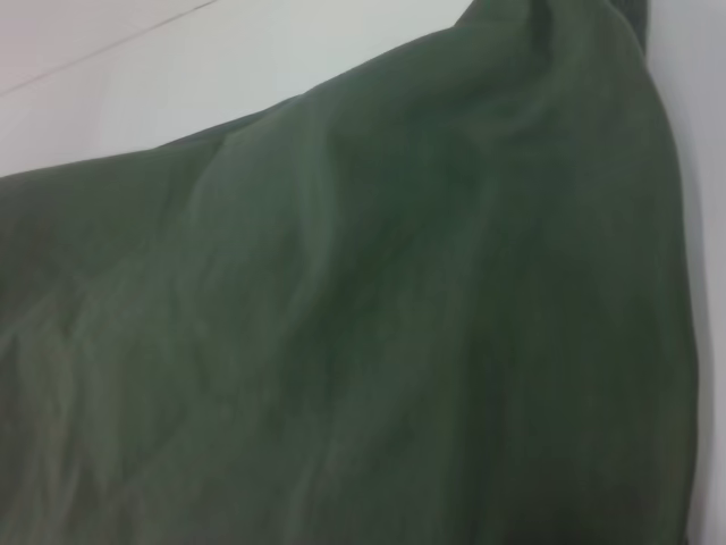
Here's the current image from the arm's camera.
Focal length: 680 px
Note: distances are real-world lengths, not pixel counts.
distance from the spot at pixel x=609, y=378 to the spot at pixel x=328, y=97 is roughly 0.15 metres
The distance between the lens and the spot at pixel x=609, y=378 is 0.21 metres.
The estimated distance from the spot at pixel x=532, y=430 to the spot at pixel x=27, y=344 is 0.29 metres.
Measured from the camera, the farther of the spot at pixel x=28, y=147 and the spot at pixel x=328, y=97 is the spot at pixel x=28, y=147.
The spot at pixel x=532, y=430 is at a depth of 0.21 metres.
The real-world distance between the spot at pixel x=28, y=147 and the spot at pixel x=202, y=365 is approximately 0.30 metres.
From the lens, the spot at pixel x=27, y=344 is about 0.38 metres away.
Out of the spot at pixel x=412, y=214 and the spot at pixel x=202, y=365, closest to the camera is the spot at pixel x=412, y=214.
